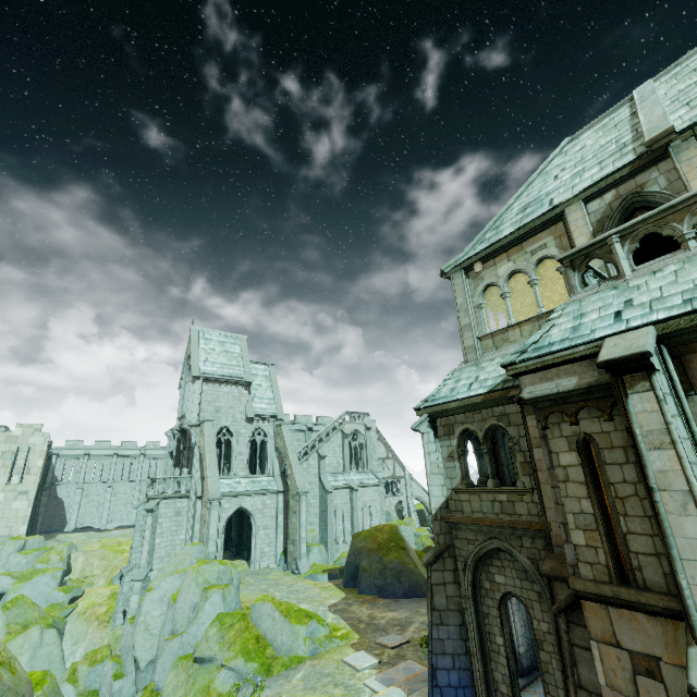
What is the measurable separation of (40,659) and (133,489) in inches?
1425

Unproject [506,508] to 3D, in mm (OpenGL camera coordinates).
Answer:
(4479, -4510, -9852)

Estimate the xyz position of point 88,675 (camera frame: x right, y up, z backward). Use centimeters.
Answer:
(-1564, -1971, -2098)

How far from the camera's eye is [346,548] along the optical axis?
33.8 metres

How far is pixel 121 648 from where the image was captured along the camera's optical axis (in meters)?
21.2

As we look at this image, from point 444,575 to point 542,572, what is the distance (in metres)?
3.44

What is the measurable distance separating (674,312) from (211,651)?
20003 mm

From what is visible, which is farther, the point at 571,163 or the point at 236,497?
the point at 236,497

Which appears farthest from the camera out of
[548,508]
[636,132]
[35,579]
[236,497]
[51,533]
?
[51,533]

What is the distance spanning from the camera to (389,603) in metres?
19.2

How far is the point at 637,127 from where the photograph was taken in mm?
11312

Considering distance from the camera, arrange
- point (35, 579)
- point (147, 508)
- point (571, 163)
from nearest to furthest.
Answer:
point (571, 163), point (147, 508), point (35, 579)

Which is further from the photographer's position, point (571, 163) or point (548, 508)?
point (571, 163)

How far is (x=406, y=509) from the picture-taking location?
44875mm

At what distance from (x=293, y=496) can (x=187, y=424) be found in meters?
10.6

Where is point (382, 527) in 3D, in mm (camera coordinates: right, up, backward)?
(2416, -12619, -24547)

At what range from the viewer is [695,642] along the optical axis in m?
4.62

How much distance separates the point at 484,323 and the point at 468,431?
399cm

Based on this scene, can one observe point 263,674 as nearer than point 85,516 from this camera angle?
Yes

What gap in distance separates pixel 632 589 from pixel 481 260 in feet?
34.2

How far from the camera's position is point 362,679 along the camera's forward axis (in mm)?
11844

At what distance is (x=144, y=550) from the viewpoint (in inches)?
993

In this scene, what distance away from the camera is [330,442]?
123 feet
